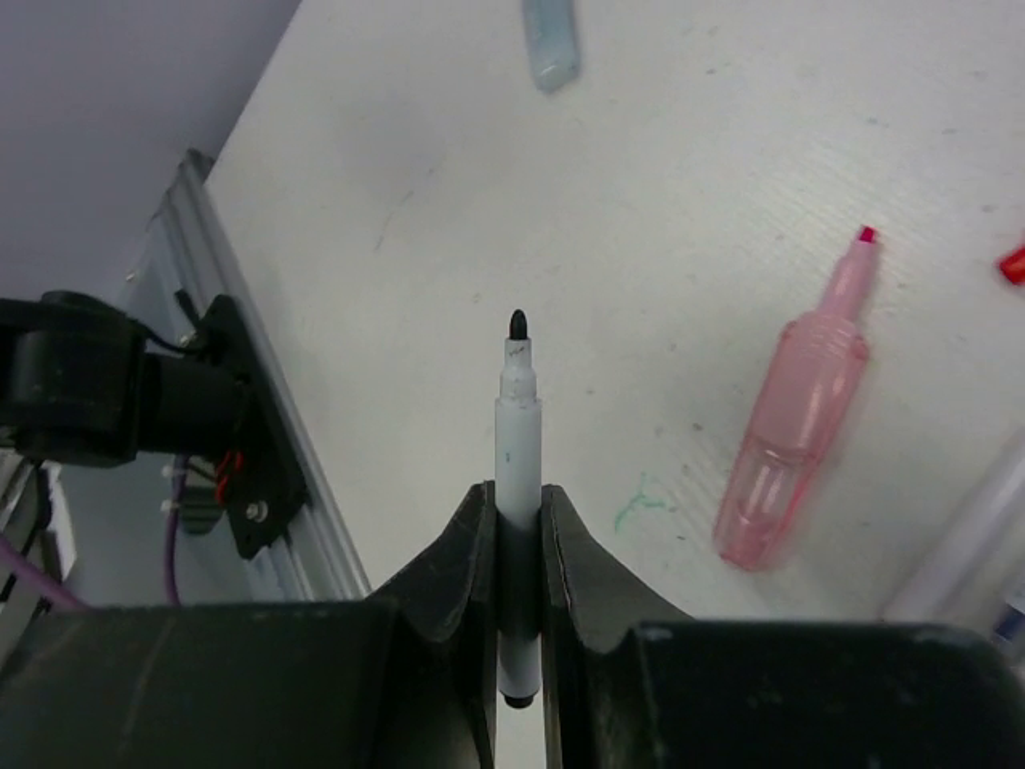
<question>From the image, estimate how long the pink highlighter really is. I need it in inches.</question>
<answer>4.6 inches</answer>
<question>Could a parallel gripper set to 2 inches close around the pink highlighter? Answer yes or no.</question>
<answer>Yes</answer>
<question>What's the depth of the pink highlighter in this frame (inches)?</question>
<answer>7.9 inches</answer>
